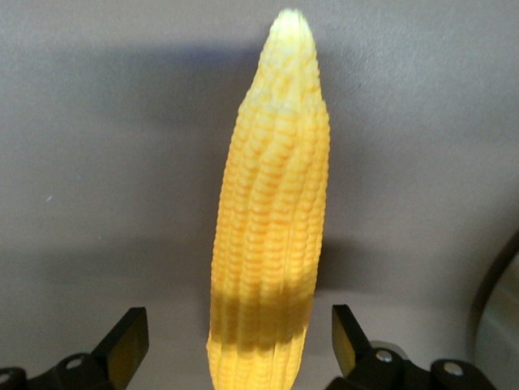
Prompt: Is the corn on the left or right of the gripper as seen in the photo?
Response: right

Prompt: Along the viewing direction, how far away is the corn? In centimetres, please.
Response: 11.6 centimeters

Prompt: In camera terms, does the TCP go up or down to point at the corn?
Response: up

